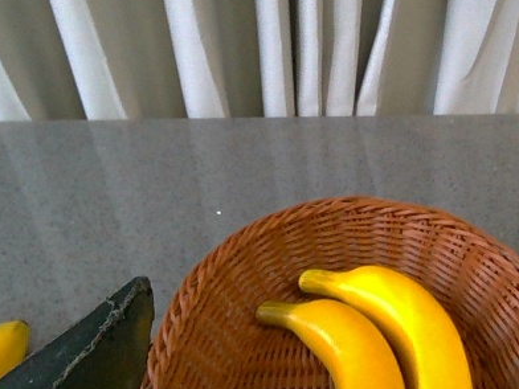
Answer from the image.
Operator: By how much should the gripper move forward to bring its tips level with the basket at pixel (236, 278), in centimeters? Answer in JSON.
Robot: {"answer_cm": 20.4}
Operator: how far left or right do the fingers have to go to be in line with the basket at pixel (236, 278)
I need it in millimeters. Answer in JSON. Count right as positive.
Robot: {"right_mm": -72}
